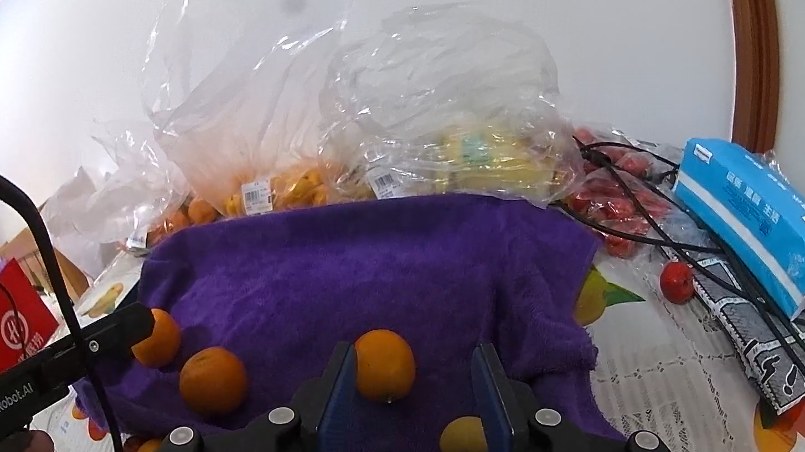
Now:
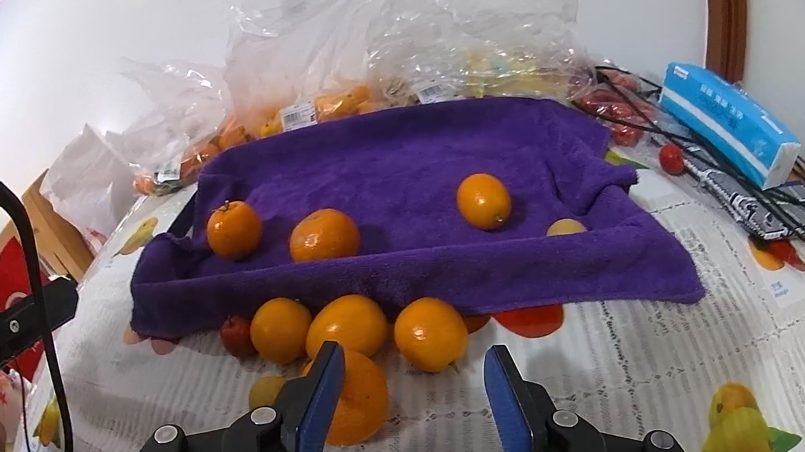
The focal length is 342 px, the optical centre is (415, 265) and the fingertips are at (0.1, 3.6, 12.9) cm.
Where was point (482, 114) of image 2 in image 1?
[439, 216]
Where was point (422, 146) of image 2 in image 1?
[365, 254]
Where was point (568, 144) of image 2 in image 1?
[522, 280]
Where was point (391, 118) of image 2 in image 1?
[335, 215]
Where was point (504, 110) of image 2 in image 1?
[465, 212]
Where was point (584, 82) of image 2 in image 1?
[567, 177]
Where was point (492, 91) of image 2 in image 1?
[455, 186]
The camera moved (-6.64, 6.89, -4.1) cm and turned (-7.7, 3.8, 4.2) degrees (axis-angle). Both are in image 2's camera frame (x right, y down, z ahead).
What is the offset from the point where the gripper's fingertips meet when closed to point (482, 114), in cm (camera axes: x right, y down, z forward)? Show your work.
Same point in image 1: (439, 216)
Lens distortion: too large to triangulate
Estimated depth ≈ 29.4 cm
Right of the camera ≈ 6.3 cm
Down from the camera ≈ -14.1 cm
From the fingertips = (right, down, depth) − fingertips = (6.3, -14.1, 29.4) − (0.1, 3.6, 12.9) = (6.2, -17.7, 16.5) cm
Between the fingers? no
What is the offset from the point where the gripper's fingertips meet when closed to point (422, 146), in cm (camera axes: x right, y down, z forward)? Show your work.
Same point in image 1: (365, 254)
Lens distortion: small
Without the rotation = (365, 254) rotated by (7.7, -3.8, -4.2) degrees = (338, 212)
Parallax in x = 338 − 422 = -84 px
Pixels from centre = 338 − 415 = -77 px
Depth = (focal length × move right − pixels from centre × move ahead) ÷ parallax = (342 × (-6.64) − (-77) × (-4.1)) ÷ (-84) = (-2270.88 − 315.7) ÷ (-84) = -2586.58 ÷ (-84) = 30.8 cm
Right of the camera ≈ 0.7 cm
Down from the camera ≈ -11.2 cm
From the fingertips = (right, down, depth) − fingertips = (0.7, -11.2, 30.8) − (0.1, 3.6, 12.9) = (0.6, -14.8, 17.9) cm
Between the fingers? no
